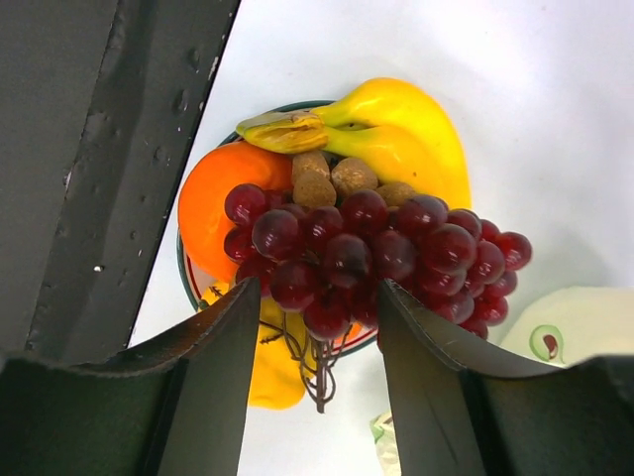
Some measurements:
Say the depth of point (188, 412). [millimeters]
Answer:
71 millimeters
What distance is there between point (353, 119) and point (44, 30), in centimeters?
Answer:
17.6 centimeters
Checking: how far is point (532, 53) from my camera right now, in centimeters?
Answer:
31.4 centimeters
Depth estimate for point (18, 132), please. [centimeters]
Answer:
22.4 centimeters
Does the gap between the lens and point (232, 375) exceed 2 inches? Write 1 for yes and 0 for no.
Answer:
1
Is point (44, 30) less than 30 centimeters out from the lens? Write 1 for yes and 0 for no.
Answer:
1
